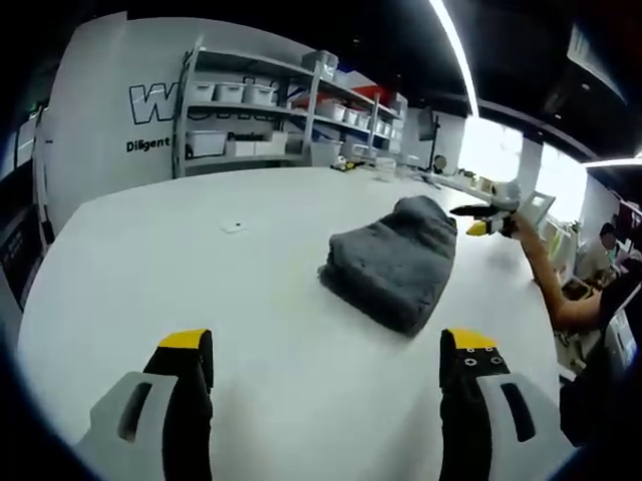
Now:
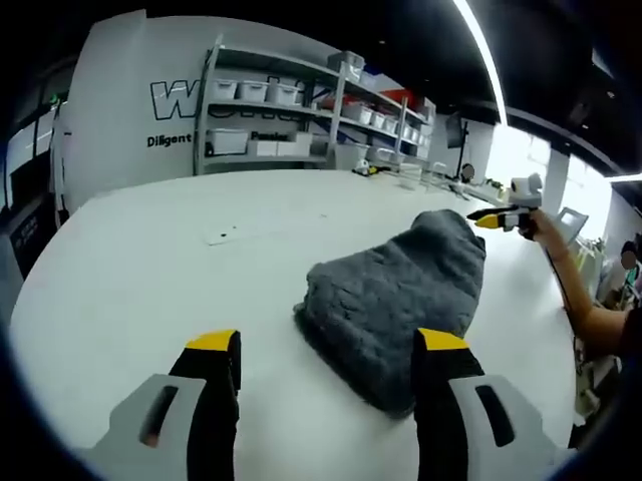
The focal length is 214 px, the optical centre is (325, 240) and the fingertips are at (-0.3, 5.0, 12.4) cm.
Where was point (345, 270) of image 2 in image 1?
[354, 238]
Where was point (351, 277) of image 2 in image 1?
[359, 242]
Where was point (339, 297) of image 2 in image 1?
[355, 253]
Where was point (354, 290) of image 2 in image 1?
[363, 250]
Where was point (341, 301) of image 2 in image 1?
[356, 256]
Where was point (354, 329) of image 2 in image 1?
[368, 272]
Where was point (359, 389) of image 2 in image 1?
[376, 317]
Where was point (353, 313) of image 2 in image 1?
[365, 263]
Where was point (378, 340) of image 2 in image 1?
[385, 280]
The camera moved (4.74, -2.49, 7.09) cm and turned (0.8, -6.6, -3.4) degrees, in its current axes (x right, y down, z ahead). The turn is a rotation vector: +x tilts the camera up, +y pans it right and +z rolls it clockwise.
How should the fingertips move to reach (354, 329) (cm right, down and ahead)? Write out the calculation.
Match in image 1: (368, 272)
Lens distortion: too large to triangulate
Depth ≈ 14.8 cm
Right of the camera ≈ 2.1 cm
Down from the camera ≈ 6.6 cm
Offset = (right, down, depth) - fingertips = (2.1, 6.6, 14.8) - (-0.3, 5.0, 12.4) = (2.4, 1.6, 2.4) cm
Between the fingers? no
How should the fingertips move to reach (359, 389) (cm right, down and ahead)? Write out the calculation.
Match in image 1: (376, 317)
Lens distortion: too large to triangulate
Depth ≈ 13.4 cm
Right of the camera ≈ 2.6 cm
Down from the camera ≈ 11.5 cm
Offset = (right, down, depth) - fingertips = (2.6, 11.5, 13.4) - (-0.3, 5.0, 12.4) = (2.9, 6.5, 1.0) cm
Between the fingers? no
